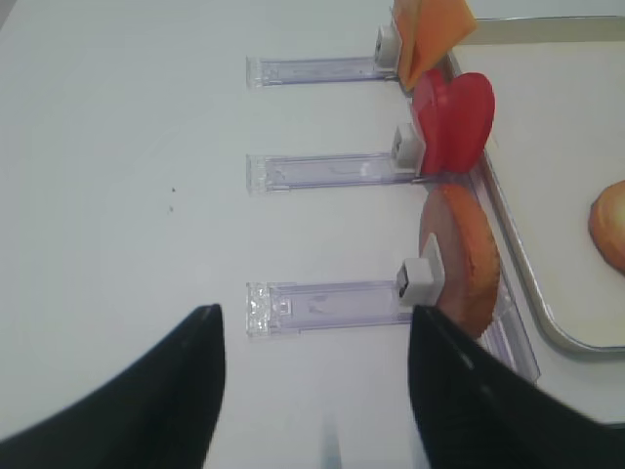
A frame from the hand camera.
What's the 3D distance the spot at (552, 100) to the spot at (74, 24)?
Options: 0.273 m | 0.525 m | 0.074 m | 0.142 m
0.525 m
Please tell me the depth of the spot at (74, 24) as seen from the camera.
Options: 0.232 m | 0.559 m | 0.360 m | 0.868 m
0.559 m
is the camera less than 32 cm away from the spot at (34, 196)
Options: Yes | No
No
